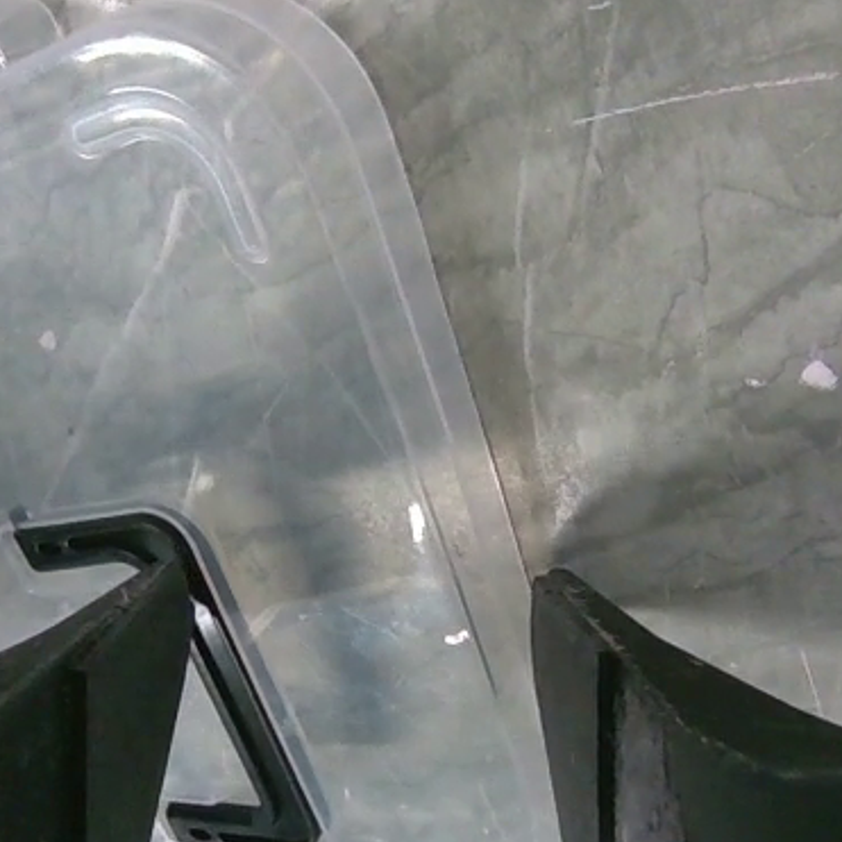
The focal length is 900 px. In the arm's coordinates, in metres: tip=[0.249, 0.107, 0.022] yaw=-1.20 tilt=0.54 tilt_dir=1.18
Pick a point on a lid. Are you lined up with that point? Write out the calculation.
Lid: pixel (107, 271)
Where the gripper would land: (405, 536)
Offset right in the picture ≈ -0.057 m
Offset up in the picture ≈ 0.041 m
Picture right, in the arm's axes = (cos(yaw), sin(yaw)) = (cos(-1.20), sin(-1.20)) = (0.362, -0.932)
Picture up, in the arm's axes = (-sin(yaw), cos(yaw)) = (0.932, 0.362)
Move = offset right × picture right + offset up × picture up = -0.057 × (0.362, -0.932) + 0.041 × (0.932, 0.362) = (0.018, 0.068) m
Target = tip + move = (0.249, 0.107) + (0.018, 0.068) = (0.267, 0.175) m
Distance to move = √(0.018² + 0.068²) = 0.070 m
Lined up (within 0.02 m)? 0.070 ≥ 0.02, so no
